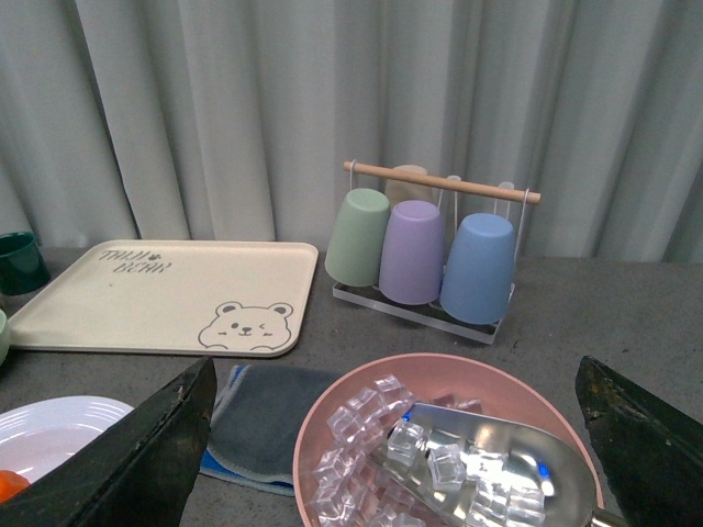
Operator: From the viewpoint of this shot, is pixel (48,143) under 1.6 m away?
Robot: Yes
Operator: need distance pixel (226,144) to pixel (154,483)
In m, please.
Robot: 0.626 m
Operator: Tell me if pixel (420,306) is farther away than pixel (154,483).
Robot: Yes
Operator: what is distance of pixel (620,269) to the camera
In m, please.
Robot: 0.694 m
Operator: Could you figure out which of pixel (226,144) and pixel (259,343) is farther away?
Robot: Pixel (226,144)
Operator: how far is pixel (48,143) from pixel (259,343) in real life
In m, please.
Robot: 0.456 m
